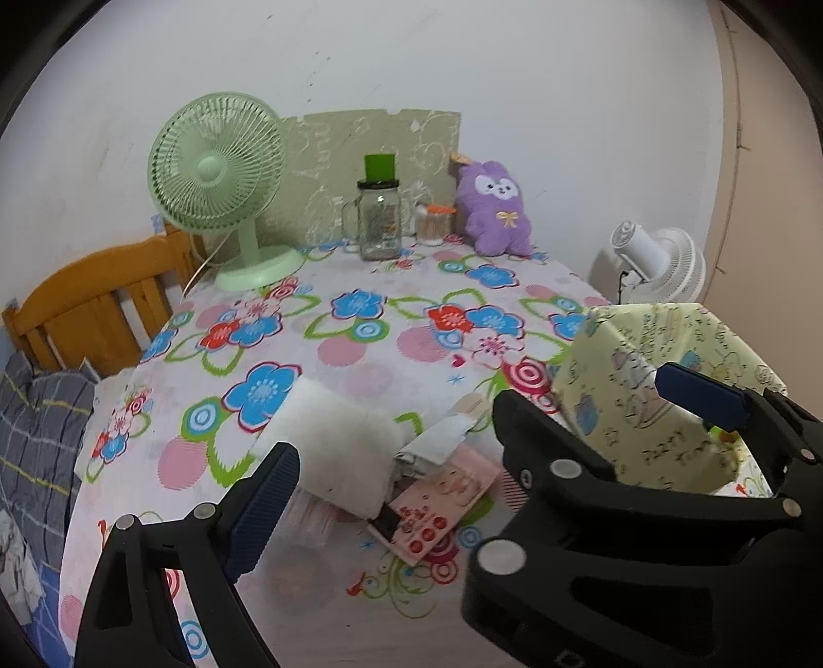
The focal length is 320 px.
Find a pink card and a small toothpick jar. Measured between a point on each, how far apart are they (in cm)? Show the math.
Pink card: at (443, 499), depth ≈ 19.2 cm
Small toothpick jar: at (432, 226), depth ≈ 57.9 cm
Difference in the image plane ≈ 35.0 cm
Depth difference = 57.9 - 19.2 = 38.7 cm
Total distance = √(difference in the image plane² + depth difference²) = √(35.0² + 38.7²) = 52.2 cm
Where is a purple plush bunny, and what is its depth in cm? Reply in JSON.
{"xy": [494, 208], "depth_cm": 53.3}
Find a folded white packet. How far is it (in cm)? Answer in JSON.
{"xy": [437, 442], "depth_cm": 20.6}
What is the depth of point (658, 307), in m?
0.225
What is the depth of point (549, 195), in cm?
65.3
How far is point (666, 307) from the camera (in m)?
0.228
